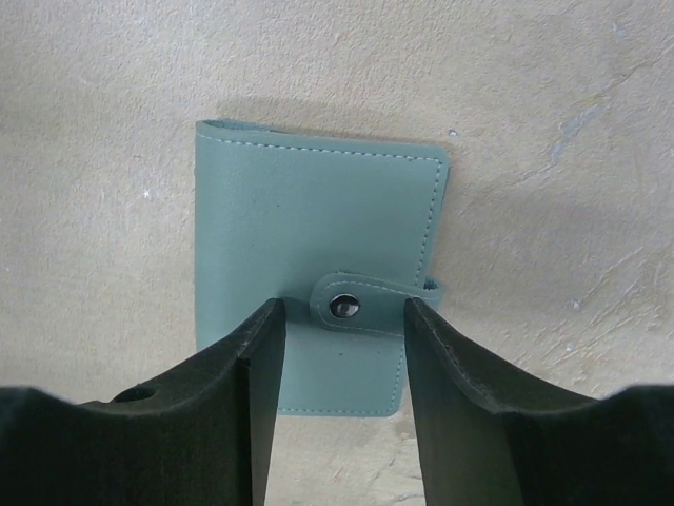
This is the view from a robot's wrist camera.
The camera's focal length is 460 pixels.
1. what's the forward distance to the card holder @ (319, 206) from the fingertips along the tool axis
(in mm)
roughly 22 mm
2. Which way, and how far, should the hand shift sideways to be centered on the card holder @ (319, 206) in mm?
left: 8 mm
